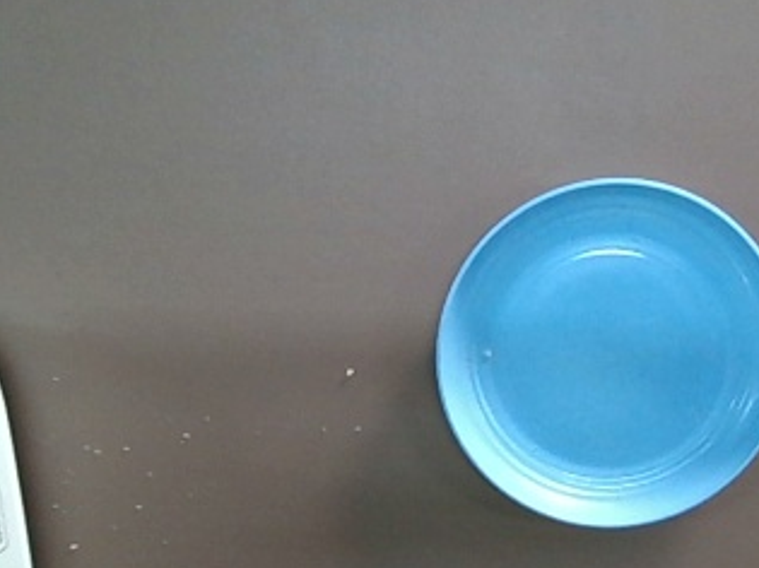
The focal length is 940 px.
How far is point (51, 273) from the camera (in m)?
0.520
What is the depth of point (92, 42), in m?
0.493
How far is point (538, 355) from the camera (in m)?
0.534
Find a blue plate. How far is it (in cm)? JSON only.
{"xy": [613, 352], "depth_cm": 53.5}
